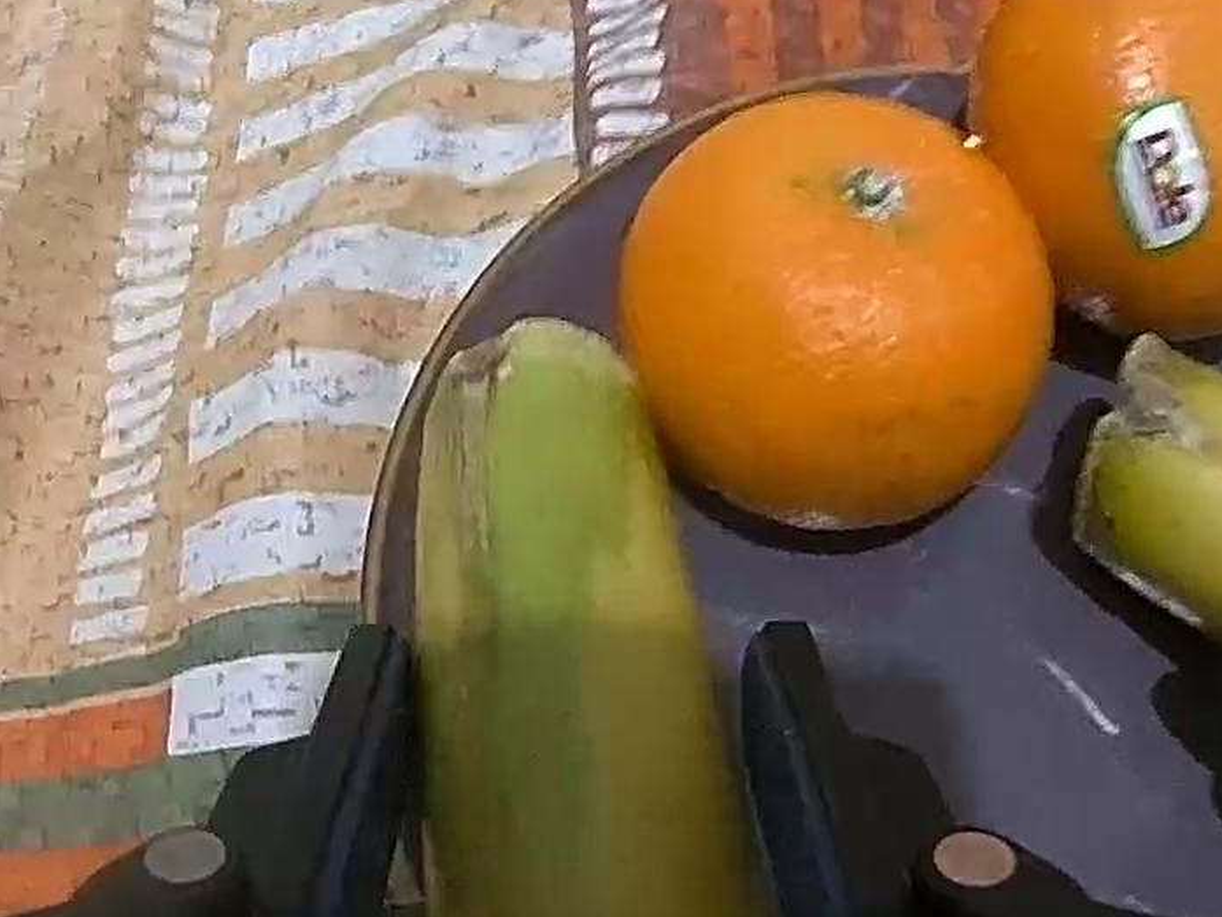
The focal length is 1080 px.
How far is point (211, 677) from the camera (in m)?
0.144
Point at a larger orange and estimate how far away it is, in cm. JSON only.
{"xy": [1152, 85], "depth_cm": 13.4}
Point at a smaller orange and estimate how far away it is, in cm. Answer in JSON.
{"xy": [830, 274], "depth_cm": 13.3}
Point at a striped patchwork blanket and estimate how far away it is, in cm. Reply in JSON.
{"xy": [51, 60], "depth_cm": 20.3}
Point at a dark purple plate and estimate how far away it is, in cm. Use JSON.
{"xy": [966, 639], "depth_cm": 15.0}
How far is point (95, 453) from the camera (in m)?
0.179
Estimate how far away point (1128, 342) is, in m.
0.172
